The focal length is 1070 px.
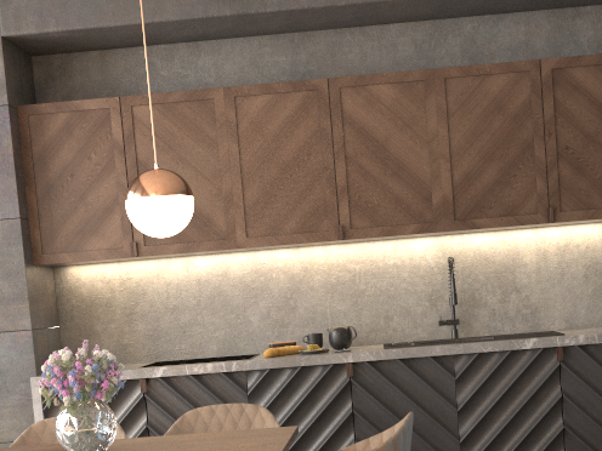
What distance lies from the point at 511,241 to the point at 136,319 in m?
2.21

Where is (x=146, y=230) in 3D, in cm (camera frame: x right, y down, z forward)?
(-54, 2, 378)

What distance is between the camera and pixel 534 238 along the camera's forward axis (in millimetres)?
6129

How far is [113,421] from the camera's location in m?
3.78

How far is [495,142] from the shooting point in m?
5.84

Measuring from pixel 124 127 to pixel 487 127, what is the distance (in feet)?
6.42

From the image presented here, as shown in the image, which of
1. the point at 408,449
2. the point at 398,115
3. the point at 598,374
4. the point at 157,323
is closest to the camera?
the point at 408,449

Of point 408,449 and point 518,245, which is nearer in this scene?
point 408,449

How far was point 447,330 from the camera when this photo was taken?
6136mm

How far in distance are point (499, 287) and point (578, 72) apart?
125 centimetres

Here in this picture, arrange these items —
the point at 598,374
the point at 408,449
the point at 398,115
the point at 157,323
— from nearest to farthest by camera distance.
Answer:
1. the point at 408,449
2. the point at 598,374
3. the point at 398,115
4. the point at 157,323

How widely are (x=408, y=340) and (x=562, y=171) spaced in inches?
50.2

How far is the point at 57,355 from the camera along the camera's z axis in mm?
3799

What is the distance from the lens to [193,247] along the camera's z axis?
592 cm

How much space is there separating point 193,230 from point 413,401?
1520mm

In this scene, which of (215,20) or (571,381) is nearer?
(571,381)

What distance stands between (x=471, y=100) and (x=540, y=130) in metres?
0.40

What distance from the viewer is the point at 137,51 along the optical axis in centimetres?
637

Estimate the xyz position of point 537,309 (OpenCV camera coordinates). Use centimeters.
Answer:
(135, 48, 610)

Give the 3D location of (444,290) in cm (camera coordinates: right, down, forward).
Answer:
(83, 37, 615)

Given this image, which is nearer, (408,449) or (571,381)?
(408,449)

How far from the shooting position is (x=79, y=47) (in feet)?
20.7

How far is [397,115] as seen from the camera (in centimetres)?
589
